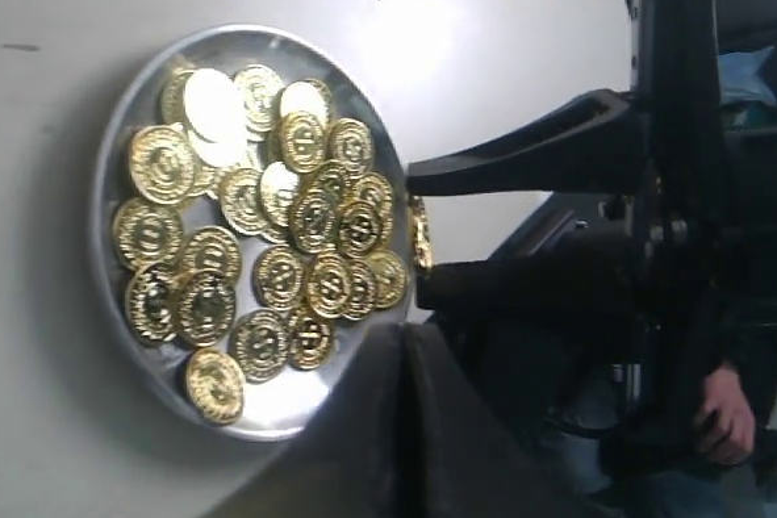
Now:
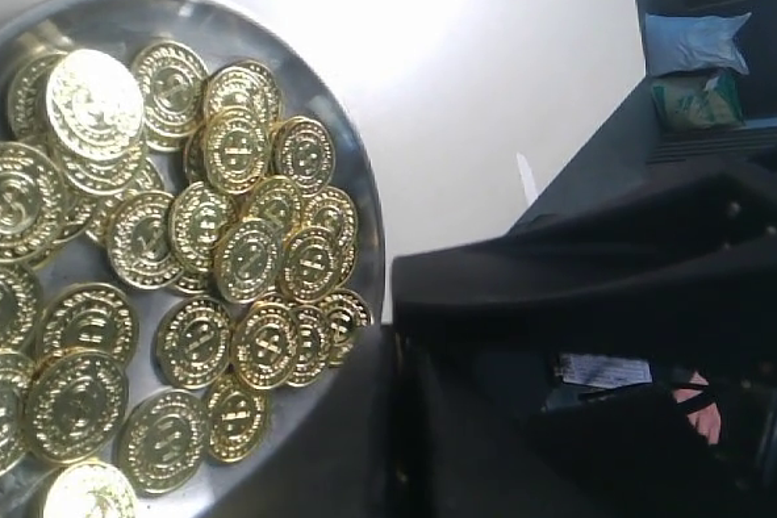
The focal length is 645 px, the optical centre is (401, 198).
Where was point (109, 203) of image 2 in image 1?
[222, 173]
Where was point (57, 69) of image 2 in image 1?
[189, 80]
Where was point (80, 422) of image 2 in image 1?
[208, 319]
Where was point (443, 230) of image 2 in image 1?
[464, 217]
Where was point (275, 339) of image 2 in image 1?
[335, 282]
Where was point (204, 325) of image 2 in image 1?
[285, 265]
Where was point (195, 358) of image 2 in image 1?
[279, 288]
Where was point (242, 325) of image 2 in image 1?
[311, 268]
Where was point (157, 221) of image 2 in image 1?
[252, 187]
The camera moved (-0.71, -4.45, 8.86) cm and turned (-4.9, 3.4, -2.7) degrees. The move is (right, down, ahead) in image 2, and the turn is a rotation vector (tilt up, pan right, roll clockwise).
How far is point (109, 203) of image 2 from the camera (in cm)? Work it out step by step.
In image 1: (222, 173)
Lens distortion: small
Corrected for the turn = (222, 173) rotated by (4.9, -3.4, 2.7) degrees = (181, 107)
Shift in y = 107 - 203 = -96 px
Pixels from centre = 107 - 198 = -91 px
Depth = (focal length × move down - pixels from centre × move ahead) / shift = (645 × (-4.45) - (-91) × 8.86) / (-96) = (-2870.25 - (-806.26)) / (-96) = -2063.99 / (-96) = 21.5 cm
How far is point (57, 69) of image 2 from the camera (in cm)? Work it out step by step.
In image 1: (189, 80)
Lens distortion: small
Corrected for the turn = (189, 80) rotated by (4.9, -3.4, 2.7) degrees = (148, 7)
Shift in x = 148 - 57 = 91 px
Pixels from centre = 148 - 401 = -253 px
Depth = (focal length × move right - pixels from centre × move ahead) / shift = (645 × (-0.71) - (-253) × 8.86) / 91 = (-457.95 - (-2241.58)) / 91 = 1783.63 / 91 = 19.6 cm
